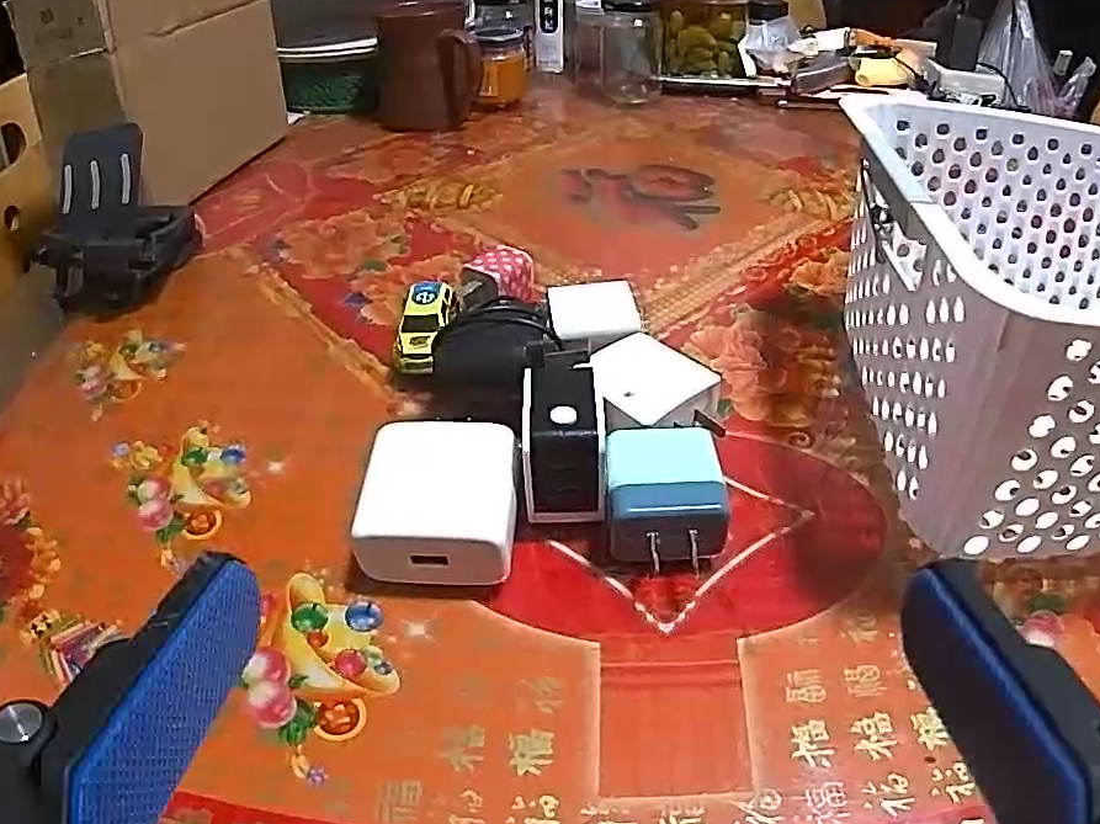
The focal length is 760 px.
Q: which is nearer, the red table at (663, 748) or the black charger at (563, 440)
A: red table
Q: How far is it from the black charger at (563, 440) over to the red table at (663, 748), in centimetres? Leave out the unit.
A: 11.6
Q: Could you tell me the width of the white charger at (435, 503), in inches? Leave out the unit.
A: 2.4
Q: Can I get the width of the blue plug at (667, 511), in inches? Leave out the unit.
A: 1.8
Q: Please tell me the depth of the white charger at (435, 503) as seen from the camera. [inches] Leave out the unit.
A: 10.5
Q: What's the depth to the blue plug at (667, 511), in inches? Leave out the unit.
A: 10.5
